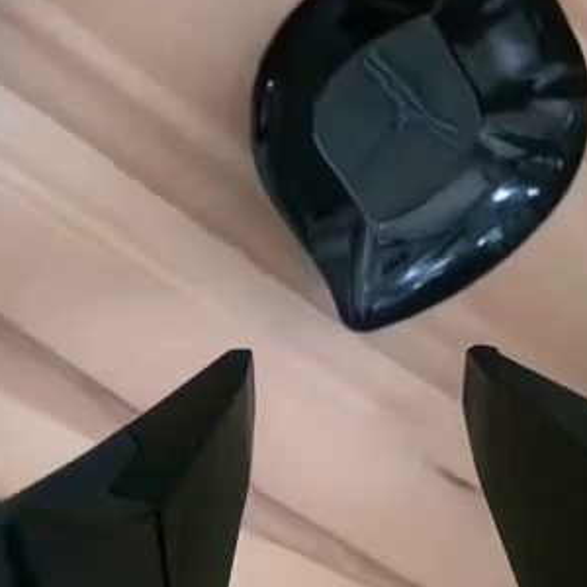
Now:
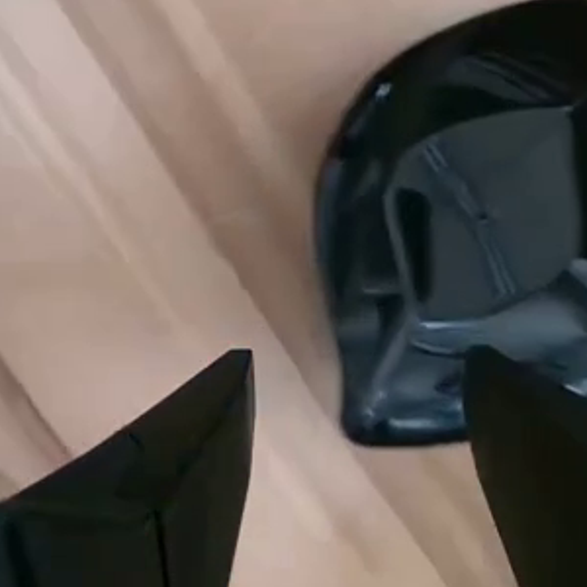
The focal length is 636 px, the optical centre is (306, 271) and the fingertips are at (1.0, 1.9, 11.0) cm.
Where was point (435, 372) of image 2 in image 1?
[393, 256]
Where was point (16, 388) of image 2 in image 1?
[93, 383]
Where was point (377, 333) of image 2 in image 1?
[349, 246]
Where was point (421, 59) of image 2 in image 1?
[298, 24]
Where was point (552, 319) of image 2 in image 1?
[468, 185]
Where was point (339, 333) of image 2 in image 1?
[317, 258]
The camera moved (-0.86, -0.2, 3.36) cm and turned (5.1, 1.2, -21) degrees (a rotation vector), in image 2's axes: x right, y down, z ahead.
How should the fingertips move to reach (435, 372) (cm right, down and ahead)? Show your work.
Same point in image 1: (393, 256)
Lens distortion: small
Without the rotation = (393, 256) rotated by (-5.1, -1.2, 21) degrees = (369, 341)
Shift in x = 369 − 435 = -66 px
Pixels from centre = 369 − 306 = 63 px
Depth = (focal length × move right − pixels from centre × move ahead) / shift = (636 × (-0.86) − 63 × 3.36) / (-66) = (-546.96 − 211.68) / (-66) = -758.64 / (-66) = 11.5 cm
Right of the camera = (x − centre x) × depth / focal length = (435 − 306) × 11.5 / 636 = 2.3 cm
Down from the camera = (y − centre y) × depth / focal length = (372 − 271) × 11.5 / 636 = 1.8 cm
From the fingertips = (right, down, depth) − fingertips = (2.3, 1.8, 11.5) − (1.0, 1.9, 11.0) = (1.3, -0.1, 0.5) cm
Between the fingers? maybe
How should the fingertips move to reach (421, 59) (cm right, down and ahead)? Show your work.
Same point in image 1: (298, 24)
Lens distortion: small
Without the rotation = (298, 24) rotated by (-5.1, -1.2, 21) degrees = (362, 97)
Shift in x = 362 − 421 = -59 px
Pixels from centre = 362 − 306 = 56 px
Depth = (focal length × move right − pixels from centre × move ahead) / shift = (636 × (-0.86) − 56 × 3.36) / (-59) = (-546.96 − 188.16) / (-59) = -735.12 / (-59) = 12.5 cm
Right of the camera = (x − centre x) × depth / focal length = (421 − 306) × 12.5 / 636 = 2.3 cm
Down from the camera = (y − centre y) × depth / focal length = (59 − 271) × 12.5 / 636 = -4.2 cm
From the fingertips = (right, down, depth) − fingertips = (2.3, -4.2, 12.5) − (1.0, 1.9, 11.0) = (1.3, -6.1, 1.5) cm
Between the fingers? no
